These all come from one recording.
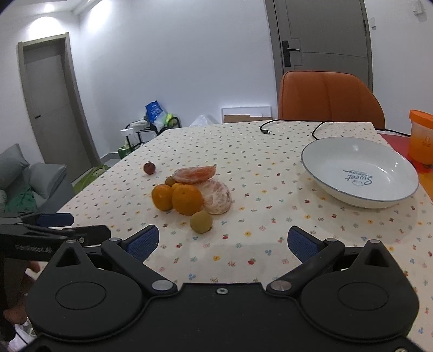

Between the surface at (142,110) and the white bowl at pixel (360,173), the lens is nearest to the white bowl at pixel (360,173).
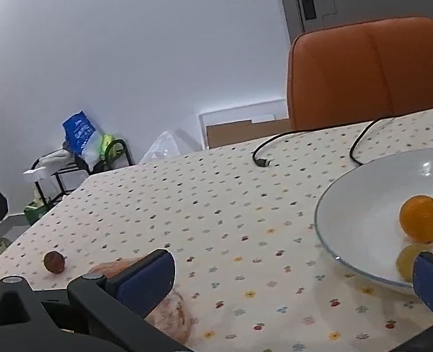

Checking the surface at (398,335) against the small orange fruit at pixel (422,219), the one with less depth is the surface at (398,335).
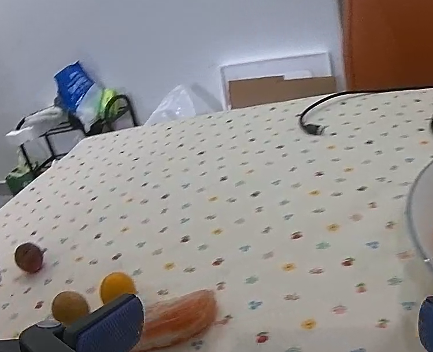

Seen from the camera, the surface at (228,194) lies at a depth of 0.4m.
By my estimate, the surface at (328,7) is 1.6m from the camera.
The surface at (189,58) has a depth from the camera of 1.8m.
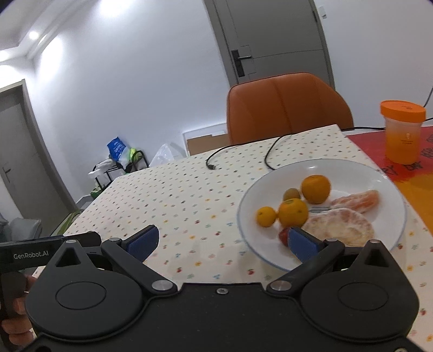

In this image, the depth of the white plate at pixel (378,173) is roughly 0.2m.
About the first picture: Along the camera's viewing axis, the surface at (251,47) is 1.5m out.
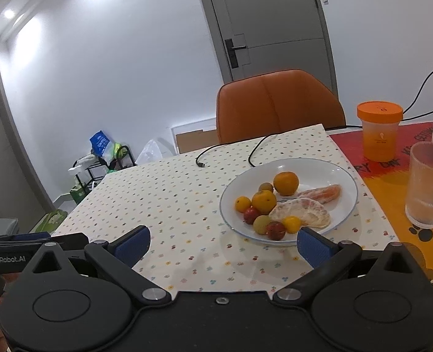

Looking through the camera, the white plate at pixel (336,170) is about 0.3m away.
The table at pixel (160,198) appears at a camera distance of 0.5m.
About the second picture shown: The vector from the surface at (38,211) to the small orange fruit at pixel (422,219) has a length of 2.3m.
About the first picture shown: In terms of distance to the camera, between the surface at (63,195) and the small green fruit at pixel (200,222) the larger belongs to the surface at (63,195).
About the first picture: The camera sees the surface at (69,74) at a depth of 1.8m.
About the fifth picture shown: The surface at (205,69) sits 1.7m from the camera.
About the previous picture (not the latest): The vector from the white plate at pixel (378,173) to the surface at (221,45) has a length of 1.6m.
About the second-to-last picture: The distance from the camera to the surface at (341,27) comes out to 0.9m.
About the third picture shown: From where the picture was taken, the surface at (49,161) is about 2.3m away.
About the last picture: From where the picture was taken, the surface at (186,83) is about 1.7m away.
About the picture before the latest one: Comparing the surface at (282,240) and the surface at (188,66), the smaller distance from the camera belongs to the surface at (282,240).
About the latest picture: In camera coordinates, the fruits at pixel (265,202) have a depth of 0.3m.
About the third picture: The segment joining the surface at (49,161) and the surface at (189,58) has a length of 1.0m.
